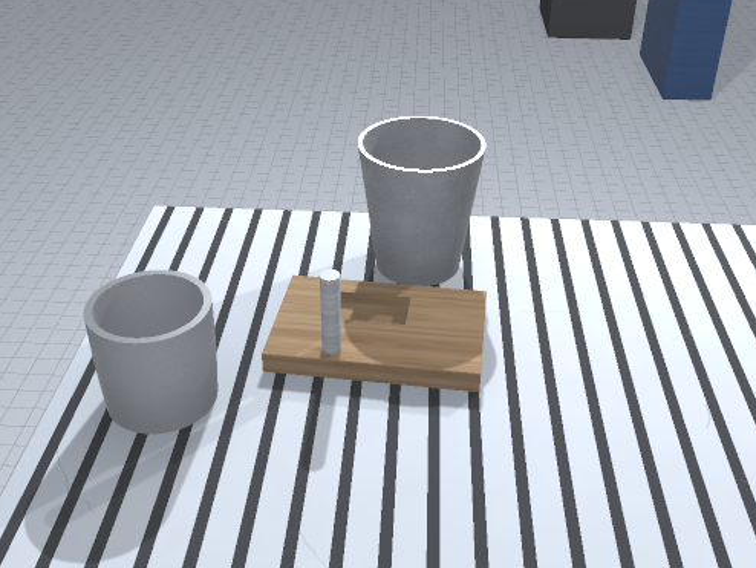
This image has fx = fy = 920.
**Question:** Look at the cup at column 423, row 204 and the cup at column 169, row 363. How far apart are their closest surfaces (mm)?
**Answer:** 128

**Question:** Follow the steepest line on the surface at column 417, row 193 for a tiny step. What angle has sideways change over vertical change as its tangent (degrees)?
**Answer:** 8

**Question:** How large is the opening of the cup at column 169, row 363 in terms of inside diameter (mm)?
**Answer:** 56

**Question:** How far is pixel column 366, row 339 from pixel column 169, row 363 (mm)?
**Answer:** 120

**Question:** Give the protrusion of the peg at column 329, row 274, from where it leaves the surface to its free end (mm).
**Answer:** 50

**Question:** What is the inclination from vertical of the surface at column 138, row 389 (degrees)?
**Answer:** 2

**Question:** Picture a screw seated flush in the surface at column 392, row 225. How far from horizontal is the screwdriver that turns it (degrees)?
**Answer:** 8

